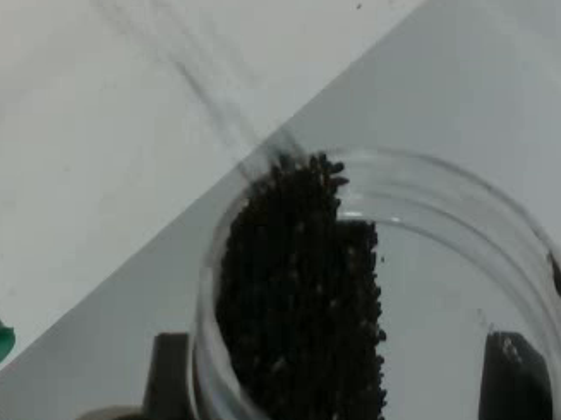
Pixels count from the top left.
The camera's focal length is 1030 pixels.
How far away from the viewer does the point at (304,72) sit?
79.6 centimetres
Which is at a greater distance from the camera, the point at (385,30) or the point at (124,388)?
The point at (124,388)
What's the range from the camera to the point at (182,280)?
122.6 centimetres
What is the Euclidean distance between the point at (198,107) and the point at (182,280)?
55.5 centimetres
Which has the lower depth value, the point at (452,14) or the point at (71,129)?
The point at (71,129)
Say how far the point at (71,129) is from the point at (124,388).
68.2 centimetres
